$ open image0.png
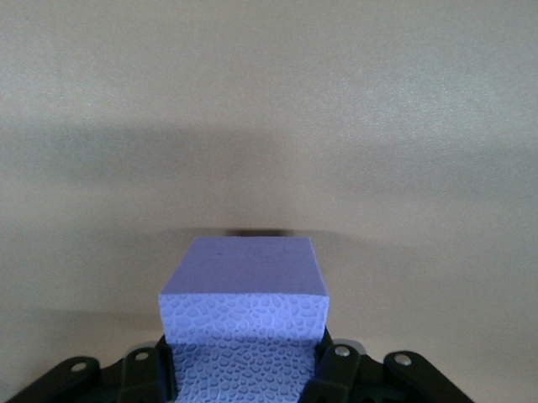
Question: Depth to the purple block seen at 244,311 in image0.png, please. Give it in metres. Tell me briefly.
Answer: It's about 0.120 metres away.

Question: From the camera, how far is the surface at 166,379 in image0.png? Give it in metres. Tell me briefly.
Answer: I'd estimate 0.116 metres.

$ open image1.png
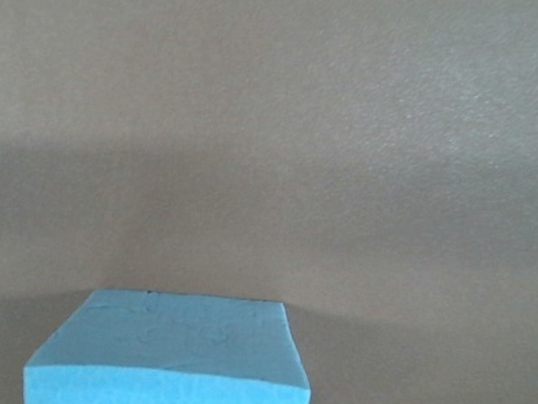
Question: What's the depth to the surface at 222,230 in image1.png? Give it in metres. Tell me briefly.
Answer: I'd estimate 0.162 metres.

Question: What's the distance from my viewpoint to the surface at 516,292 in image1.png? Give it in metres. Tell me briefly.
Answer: 0.173 metres, roughly.

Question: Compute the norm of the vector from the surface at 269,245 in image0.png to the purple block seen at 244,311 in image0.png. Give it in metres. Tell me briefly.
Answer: Roughly 0.045 metres.

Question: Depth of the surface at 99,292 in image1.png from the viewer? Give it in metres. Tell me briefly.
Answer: Approximately 0.158 metres.

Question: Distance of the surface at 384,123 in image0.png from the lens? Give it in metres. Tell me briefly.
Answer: I'd say 0.177 metres.

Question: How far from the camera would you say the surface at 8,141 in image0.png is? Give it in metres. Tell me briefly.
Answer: Close to 0.181 metres.

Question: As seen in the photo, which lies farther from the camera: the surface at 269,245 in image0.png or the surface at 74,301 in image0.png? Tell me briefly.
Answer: I'd go with the surface at 74,301 in image0.png.

